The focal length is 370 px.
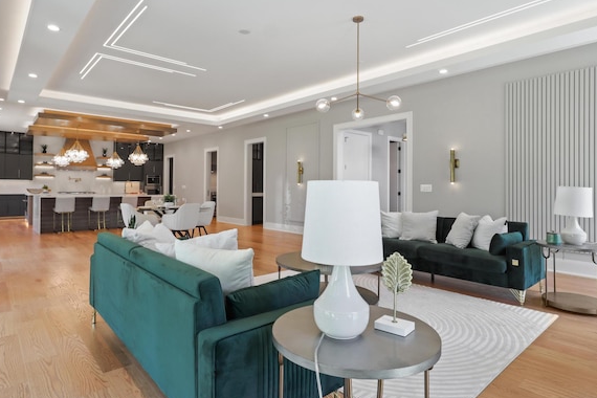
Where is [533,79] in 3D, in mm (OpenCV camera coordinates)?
(3173, -1622, 5064)

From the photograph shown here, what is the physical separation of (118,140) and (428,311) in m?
11.6

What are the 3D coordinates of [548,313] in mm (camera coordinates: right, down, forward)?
(2265, 1042, 3398)

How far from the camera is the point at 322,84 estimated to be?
22.7ft

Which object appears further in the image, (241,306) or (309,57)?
(309,57)

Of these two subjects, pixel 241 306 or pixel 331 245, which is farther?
pixel 241 306

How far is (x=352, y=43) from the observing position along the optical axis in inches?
197

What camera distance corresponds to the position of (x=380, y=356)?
120cm

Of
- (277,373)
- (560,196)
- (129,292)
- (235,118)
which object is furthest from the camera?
(235,118)

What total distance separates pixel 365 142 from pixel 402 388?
22.1ft

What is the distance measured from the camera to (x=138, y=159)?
9.91 meters

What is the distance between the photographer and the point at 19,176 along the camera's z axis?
36.9ft

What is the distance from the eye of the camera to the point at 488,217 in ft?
14.2

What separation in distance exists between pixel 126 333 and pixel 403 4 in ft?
13.2

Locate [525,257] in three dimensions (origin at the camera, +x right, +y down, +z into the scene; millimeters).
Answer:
(2194, 564, 3620)

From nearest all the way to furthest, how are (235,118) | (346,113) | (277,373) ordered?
(277,373)
(346,113)
(235,118)

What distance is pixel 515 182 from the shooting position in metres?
5.22

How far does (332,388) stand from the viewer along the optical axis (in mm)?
1759

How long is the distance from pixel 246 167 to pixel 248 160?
0.60ft

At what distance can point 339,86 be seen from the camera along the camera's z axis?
6774mm

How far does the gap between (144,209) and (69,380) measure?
662 centimetres

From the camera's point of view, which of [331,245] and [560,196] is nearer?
[331,245]

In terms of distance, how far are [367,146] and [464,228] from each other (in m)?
4.45
